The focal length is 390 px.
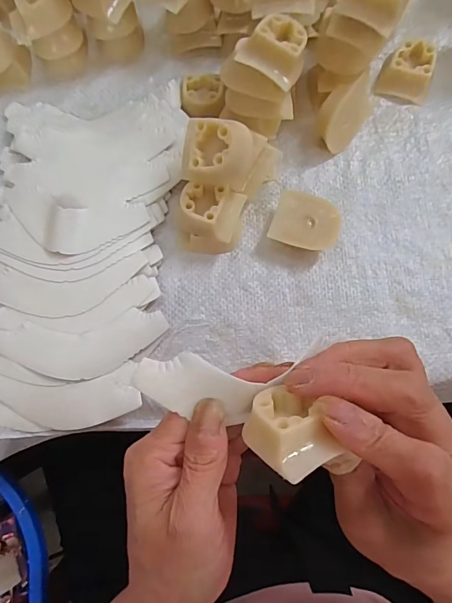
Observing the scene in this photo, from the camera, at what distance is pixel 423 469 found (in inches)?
5.25

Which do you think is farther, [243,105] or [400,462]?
[243,105]

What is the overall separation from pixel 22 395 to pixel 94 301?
81mm

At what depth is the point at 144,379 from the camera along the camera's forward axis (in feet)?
0.551

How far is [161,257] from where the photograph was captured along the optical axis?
28.4cm

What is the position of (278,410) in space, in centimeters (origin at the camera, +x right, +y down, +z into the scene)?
(2.4, 5.0, 17.7)

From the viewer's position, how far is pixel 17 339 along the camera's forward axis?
260 mm

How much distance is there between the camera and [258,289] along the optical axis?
28.7 cm

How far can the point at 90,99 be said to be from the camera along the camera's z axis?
12.71 inches

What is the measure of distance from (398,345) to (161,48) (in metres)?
0.309

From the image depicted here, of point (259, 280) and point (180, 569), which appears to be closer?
point (180, 569)

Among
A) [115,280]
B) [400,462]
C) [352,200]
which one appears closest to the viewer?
[400,462]

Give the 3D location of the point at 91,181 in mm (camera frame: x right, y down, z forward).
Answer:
(-98, -86, 285)

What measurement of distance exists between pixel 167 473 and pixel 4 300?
18.1cm

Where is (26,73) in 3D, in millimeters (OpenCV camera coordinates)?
(-165, -186, 327)

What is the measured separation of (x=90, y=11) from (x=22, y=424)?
31.4 cm

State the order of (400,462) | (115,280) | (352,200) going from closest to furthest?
(400,462), (115,280), (352,200)

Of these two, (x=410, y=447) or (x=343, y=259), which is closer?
(x=410, y=447)

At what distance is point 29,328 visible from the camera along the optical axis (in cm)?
26.2

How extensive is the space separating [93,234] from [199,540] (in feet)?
0.678

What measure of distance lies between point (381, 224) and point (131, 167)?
0.189 metres

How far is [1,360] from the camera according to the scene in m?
0.259

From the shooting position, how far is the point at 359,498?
169 mm
